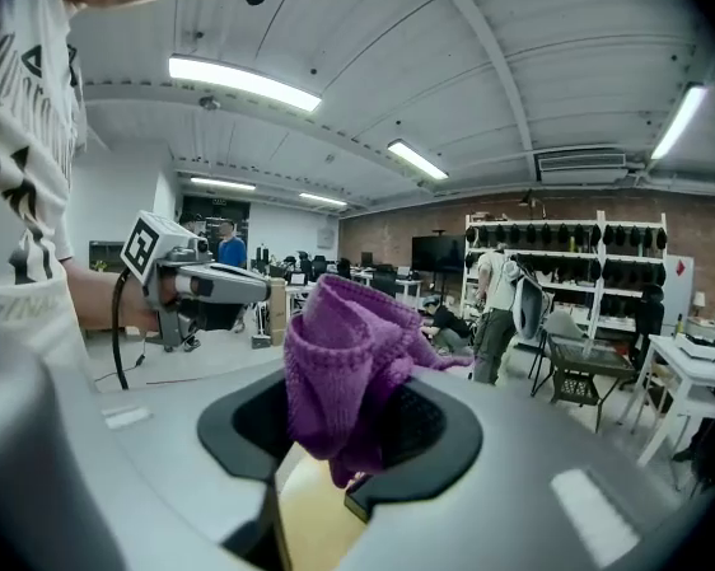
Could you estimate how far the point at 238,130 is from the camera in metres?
1.868

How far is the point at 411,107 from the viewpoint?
1.571 meters

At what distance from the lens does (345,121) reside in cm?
189.1

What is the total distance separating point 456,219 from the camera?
3.650 meters

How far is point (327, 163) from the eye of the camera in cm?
308.6

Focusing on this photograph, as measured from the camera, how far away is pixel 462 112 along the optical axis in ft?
4.973

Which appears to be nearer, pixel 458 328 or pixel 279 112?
pixel 279 112

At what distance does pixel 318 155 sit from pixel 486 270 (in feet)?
9.988

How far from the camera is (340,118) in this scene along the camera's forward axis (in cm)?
183.7

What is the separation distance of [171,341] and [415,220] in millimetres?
4860

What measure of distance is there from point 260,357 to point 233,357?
323 millimetres

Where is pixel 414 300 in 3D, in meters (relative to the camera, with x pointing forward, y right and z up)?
(4.395, 1.313, -0.363)

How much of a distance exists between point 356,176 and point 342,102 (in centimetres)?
214.9

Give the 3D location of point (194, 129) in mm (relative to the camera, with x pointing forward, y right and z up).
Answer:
(1587, -2256, 2134)

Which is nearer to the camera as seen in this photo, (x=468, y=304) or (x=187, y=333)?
(x=187, y=333)

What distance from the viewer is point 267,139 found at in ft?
7.191

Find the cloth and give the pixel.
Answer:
(349,375)

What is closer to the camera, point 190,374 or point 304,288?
point 190,374
